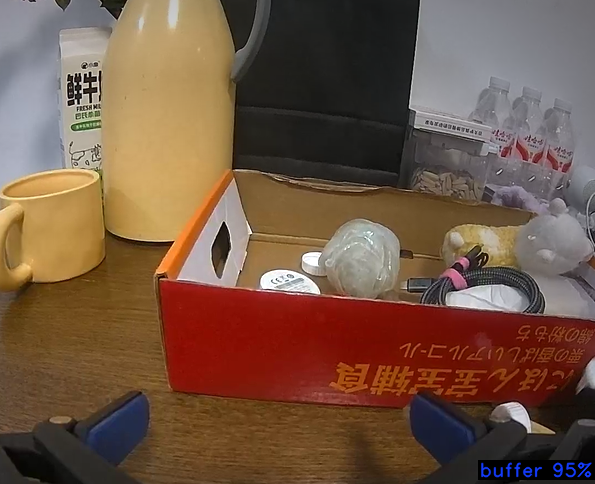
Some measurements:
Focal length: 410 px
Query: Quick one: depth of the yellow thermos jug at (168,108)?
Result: 348 mm
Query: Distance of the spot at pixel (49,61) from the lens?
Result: 560 mm
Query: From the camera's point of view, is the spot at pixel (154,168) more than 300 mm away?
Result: yes
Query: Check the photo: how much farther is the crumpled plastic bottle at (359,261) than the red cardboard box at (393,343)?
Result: 100 mm
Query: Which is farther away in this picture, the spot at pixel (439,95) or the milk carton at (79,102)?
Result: the spot at pixel (439,95)
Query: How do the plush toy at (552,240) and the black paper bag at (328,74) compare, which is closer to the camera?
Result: the plush toy
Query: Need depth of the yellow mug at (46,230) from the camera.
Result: 284 mm
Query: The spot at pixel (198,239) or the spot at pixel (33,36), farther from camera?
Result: the spot at pixel (33,36)
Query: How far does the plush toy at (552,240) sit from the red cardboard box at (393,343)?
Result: 188 mm
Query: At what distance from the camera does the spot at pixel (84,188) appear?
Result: 302 mm
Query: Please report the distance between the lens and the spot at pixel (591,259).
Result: 294 mm
